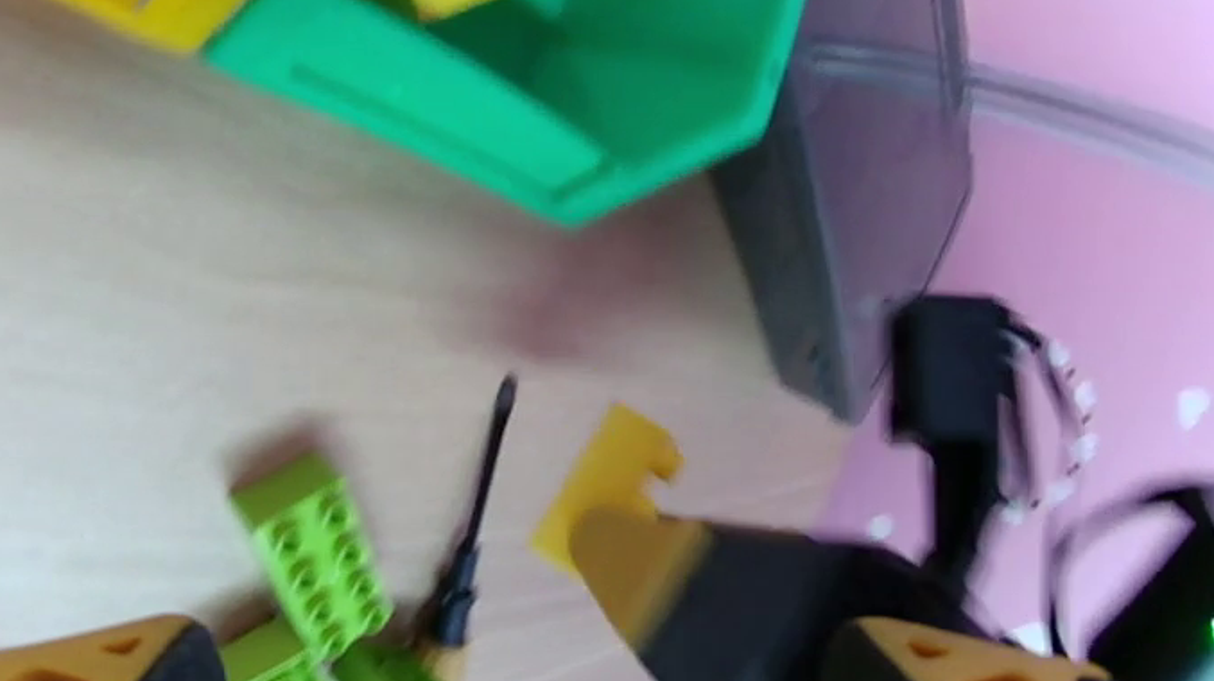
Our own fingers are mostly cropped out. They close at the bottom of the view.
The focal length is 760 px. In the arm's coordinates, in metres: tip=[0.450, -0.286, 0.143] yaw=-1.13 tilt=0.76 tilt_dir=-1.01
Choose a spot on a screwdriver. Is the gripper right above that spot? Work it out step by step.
Screwdriver: pixel (467, 547)
Going straight down, the gripper lands at: (173, 344)
Gap right in the image ≈ 0.087 m
Gap up in the image ≈ -0.108 m
Image right, in the arm's axes = (cos(yaw), sin(yaw)) = (cos(-1.13), sin(-1.13)) = (0.427, -0.904)
Image up, in the arm's axes = (-sin(yaw), cos(yaw)) = (0.904, 0.427)
Move = gap right × image right + gap up × image up = 0.087 × (0.427, -0.904) + (-0.108) × (0.904, 0.427) = (-0.060, -0.125) m
Goal = tip + move = (0.450, -0.286) + (-0.060, -0.125) = (0.390, -0.411) m
Length of the move = √((-0.060)² + (-0.125)²) = 0.139 m
Lined up (within 0.02 m)? 0.139 ≥ 0.02, so no
